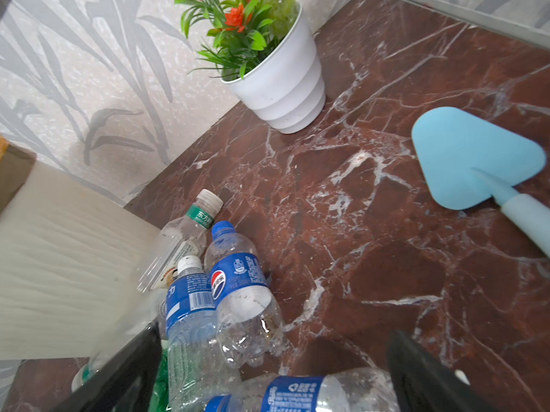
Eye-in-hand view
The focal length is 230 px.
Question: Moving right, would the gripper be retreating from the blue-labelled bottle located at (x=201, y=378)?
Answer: yes

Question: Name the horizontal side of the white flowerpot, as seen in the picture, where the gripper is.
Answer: left

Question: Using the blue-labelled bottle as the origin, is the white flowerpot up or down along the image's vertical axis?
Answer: up

